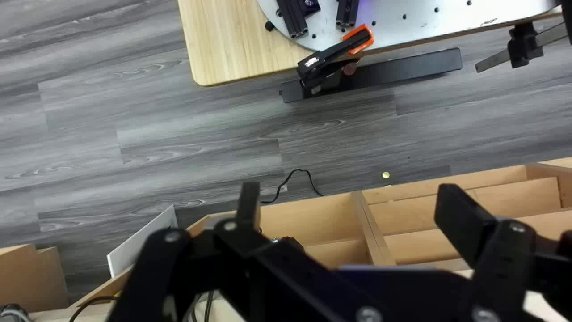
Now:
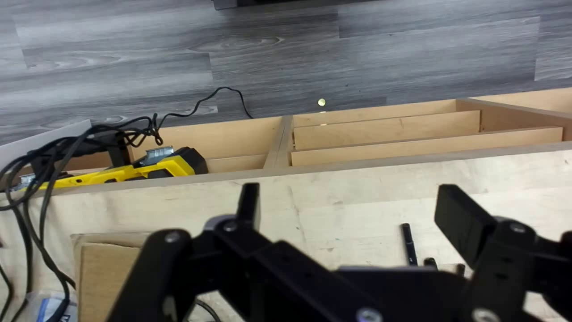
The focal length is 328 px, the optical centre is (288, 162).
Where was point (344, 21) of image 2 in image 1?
[401, 100]
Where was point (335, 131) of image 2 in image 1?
[409, 206]
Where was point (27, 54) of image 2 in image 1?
[124, 152]
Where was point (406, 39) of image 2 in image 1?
[463, 110]
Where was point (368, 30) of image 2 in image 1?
[424, 106]
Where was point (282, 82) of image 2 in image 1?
[346, 159]
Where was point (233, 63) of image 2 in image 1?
[299, 145]
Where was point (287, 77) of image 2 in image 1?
[350, 154]
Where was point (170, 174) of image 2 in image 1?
hidden
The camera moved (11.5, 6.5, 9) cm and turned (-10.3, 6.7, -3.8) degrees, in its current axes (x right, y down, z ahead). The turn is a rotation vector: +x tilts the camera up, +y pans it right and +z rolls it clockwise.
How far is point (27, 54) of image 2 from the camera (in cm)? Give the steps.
Match in image 1: (124, 152)
Lens distortion: small
Corrected for the turn = (124, 152) rotated by (10.3, -6.7, 3.8) degrees = (71, 76)
Disparity in x = 71 - 27 = 44 px
Pixels from centre = 71 - 288 = -217 px
Depth = (focal length · move right - pixels from centre · move ahead) / disparity = (328 · 11.5 - (-217) · 9) / 44 = (3772 - (-1953)) / 44 = 5725 / 44 = 130.1 cm
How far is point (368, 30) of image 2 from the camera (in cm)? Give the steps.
Match in image 1: (424, 106)
Lens distortion: small
Corrected for the turn = (424, 106) rotated by (10.3, -6.7, 3.8) degrees = (391, 55)
Disparity in y = 55 - 30 = 25 px
Pixels from centre = 55 - 162 = -107 px
Depth = (focal length · move down - pixels from centre · move ahead) / disparity = (328 · 6.5 - (-107) · 9) / 25 = (2132 - (-963)) / 25 = 3095 / 25 = 123.8 cm
